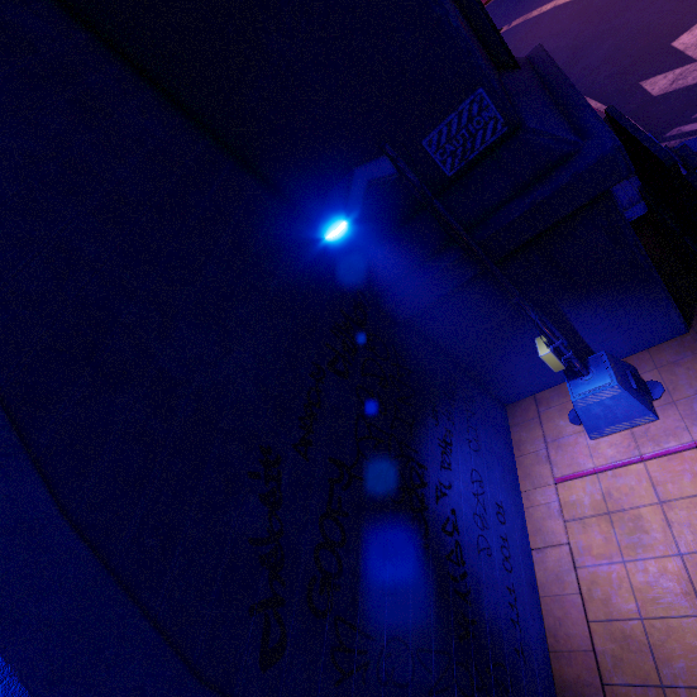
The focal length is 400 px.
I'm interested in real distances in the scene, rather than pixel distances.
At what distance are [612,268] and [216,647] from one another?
6.57 m

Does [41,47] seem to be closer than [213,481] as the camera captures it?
No

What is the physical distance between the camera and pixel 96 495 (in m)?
2.81

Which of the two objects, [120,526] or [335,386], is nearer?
[120,526]

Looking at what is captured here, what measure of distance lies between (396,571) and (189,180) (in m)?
5.03

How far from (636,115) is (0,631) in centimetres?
1476

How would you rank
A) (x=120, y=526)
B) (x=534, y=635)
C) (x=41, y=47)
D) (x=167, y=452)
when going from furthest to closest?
1. (x=534, y=635)
2. (x=41, y=47)
3. (x=167, y=452)
4. (x=120, y=526)

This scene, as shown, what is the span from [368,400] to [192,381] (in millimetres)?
2368

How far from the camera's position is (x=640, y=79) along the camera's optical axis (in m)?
11.3

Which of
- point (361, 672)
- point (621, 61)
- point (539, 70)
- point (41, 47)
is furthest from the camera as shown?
point (621, 61)

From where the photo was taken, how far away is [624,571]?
5399 millimetres

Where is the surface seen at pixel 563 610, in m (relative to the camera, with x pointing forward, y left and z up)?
(5.69, -3.20, -3.89)

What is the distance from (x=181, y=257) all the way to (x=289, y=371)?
161 centimetres

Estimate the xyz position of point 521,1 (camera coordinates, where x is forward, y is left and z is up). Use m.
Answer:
(22.50, -9.44, 18.71)

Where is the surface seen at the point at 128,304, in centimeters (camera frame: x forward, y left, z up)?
(364, 191, 38)

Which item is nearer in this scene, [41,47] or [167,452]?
[167,452]

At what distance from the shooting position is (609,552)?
566cm

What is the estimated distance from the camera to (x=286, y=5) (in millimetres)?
4548

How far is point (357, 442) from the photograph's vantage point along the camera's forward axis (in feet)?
15.8

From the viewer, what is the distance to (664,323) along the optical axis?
6.43m

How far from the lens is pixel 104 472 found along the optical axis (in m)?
2.90

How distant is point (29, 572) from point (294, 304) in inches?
143

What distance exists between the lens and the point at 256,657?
2981 mm
